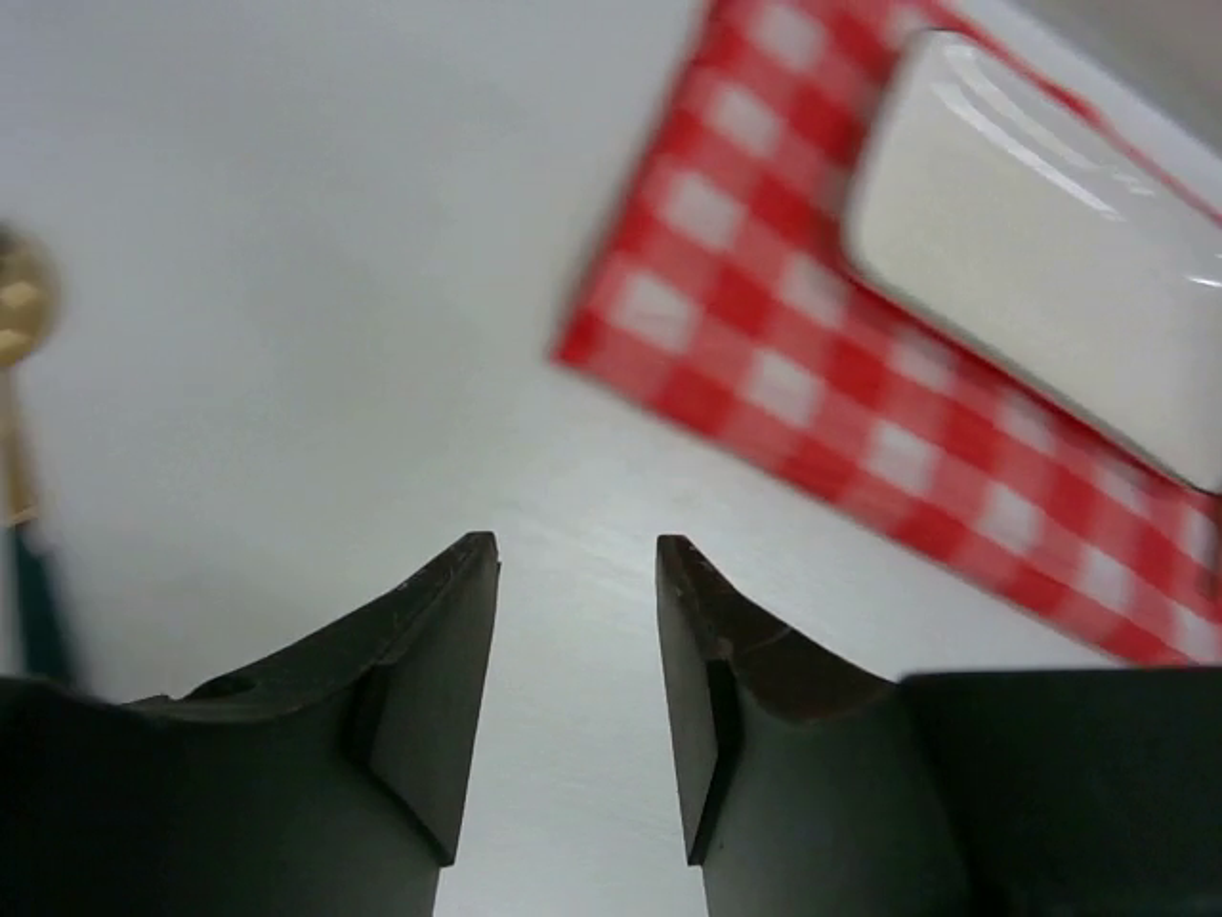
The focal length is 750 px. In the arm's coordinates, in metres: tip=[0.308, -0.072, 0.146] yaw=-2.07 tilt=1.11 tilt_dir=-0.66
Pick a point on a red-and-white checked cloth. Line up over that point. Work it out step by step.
Red-and-white checked cloth: pixel (722, 314)
Going straight down, the gripper lands at: (488, 583)
Offset right in the image ≈ 0.094 m
Offset up in the image ≈ 0.113 m
Image right, in the arm's axes = (cos(yaw), sin(yaw)) = (cos(-2.07), sin(-2.07)) = (-0.479, -0.878)
Image up, in the arm's axes = (-sin(yaw), cos(yaw)) = (0.878, -0.479)
Move = offset right × image right + offset up × image up = 0.094 × (-0.479, -0.878) + 0.113 × (0.878, -0.479) = (0.054, -0.137) m
New position = tip + move = (0.308, -0.072) + (0.054, -0.137) = (0.362, -0.209) m
Length of the move = √(0.054² + (-0.137)²) = 0.147 m
Lined up already (within 0.02 m)? 0.147 ≥ 0.02, so no
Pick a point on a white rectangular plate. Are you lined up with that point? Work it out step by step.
White rectangular plate: pixel (995, 218)
Going straight down, the gripper lands at: (488, 583)
Offset right in the image ≈ 0.261 m
Offset up in the image ≈ 0.191 m
Image right, in the arm's axes = (cos(yaw), sin(yaw)) = (cos(-2.07), sin(-2.07)) = (-0.479, -0.878)
Image up, in the arm's axes = (-sin(yaw), cos(yaw)) = (0.878, -0.479)
Move = offset right × image right + offset up × image up = 0.261 × (-0.479, -0.878) + 0.191 × (0.878, -0.479) = (0.043, -0.321) m
New position = tip + move = (0.308, -0.072) + (0.043, -0.321) = (0.351, -0.393) m
Length of the move = √(0.043² + (-0.321)²) = 0.324 m
Lined up (within 0.02 m)? 0.324 ≥ 0.02, so no
